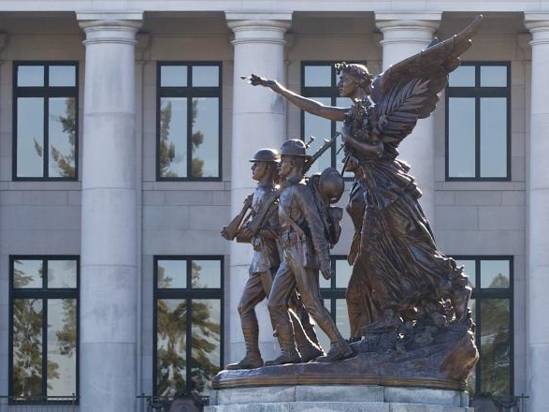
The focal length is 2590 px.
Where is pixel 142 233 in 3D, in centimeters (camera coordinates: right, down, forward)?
(-324, 68, 6362)

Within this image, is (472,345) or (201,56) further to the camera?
(201,56)

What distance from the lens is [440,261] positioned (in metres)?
30.6

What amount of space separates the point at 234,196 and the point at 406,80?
91.8ft

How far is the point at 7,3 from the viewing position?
197ft

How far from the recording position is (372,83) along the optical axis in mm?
31660

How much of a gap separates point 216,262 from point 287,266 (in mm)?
33462

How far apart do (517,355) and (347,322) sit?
4506 mm

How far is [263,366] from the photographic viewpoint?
30328 mm

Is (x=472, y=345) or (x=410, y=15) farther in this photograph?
(x=410, y=15)

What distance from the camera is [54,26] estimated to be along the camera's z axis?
208 feet

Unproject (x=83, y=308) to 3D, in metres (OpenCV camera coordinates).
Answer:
(-4.35, 2.33, 59.05)

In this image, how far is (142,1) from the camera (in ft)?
196

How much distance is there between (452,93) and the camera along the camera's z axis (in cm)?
6348

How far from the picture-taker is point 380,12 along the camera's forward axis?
5941cm

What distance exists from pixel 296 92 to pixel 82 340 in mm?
8258

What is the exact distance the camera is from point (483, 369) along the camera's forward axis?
207 feet

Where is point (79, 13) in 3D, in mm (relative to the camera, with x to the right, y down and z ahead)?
(-4484, -4430, 59737)

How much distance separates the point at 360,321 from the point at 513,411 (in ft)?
99.8

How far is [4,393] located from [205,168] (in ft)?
24.3

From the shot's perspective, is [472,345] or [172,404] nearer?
[472,345]
